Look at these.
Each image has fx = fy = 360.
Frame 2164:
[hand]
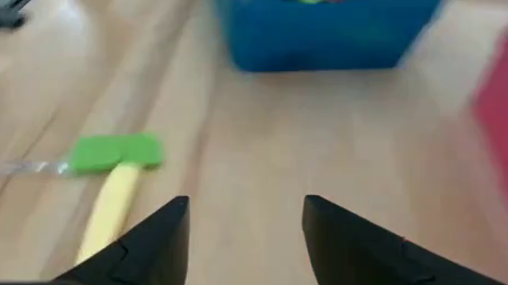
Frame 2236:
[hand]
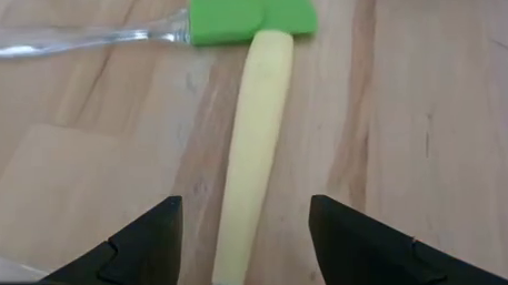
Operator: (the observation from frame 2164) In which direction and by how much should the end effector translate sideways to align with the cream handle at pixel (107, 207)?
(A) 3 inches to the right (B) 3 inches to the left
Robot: B
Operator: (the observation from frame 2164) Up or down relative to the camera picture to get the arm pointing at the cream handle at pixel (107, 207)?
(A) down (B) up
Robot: A
